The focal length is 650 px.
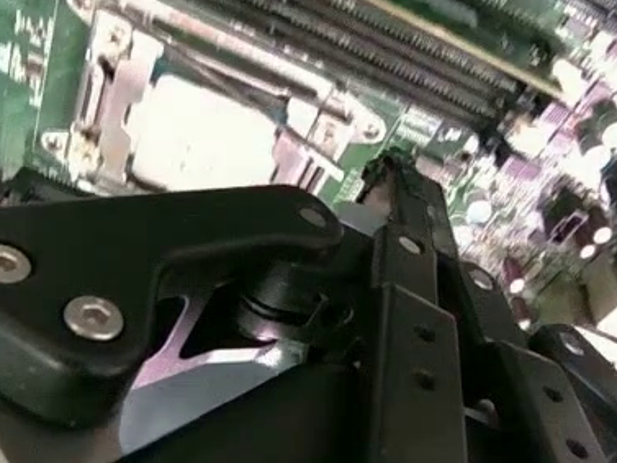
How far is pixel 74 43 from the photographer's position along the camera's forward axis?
0.20m

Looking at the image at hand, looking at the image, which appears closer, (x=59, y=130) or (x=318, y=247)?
(x=318, y=247)

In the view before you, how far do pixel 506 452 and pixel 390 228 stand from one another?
1.99 inches

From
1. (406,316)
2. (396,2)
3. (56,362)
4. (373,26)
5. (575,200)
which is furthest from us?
(575,200)

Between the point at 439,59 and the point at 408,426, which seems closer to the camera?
the point at 408,426

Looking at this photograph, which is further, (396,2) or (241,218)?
(396,2)

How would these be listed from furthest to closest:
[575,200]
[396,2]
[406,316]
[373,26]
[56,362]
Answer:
1. [575,200]
2. [373,26]
3. [396,2]
4. [406,316]
5. [56,362]

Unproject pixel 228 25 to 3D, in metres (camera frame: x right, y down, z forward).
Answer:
(-0.023, -0.060, 0.193)

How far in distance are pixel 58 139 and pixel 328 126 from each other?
0.10m

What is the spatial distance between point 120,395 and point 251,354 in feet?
0.12

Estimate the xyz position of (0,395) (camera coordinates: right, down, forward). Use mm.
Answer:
(-34, 18, 75)

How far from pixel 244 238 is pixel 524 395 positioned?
48mm

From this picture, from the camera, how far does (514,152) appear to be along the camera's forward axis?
0.19m

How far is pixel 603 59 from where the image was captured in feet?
0.61

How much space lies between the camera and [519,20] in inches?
7.10

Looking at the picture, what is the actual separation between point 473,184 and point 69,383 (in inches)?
6.80

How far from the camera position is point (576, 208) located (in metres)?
0.21

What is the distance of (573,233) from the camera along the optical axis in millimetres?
219

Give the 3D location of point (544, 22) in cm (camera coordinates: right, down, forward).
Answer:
(6.7, -6.0, 18.0)

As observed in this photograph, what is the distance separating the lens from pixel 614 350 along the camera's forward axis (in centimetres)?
22.0

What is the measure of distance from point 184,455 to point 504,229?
184 millimetres

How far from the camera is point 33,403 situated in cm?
7.4

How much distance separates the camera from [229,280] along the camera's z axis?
10.8 cm
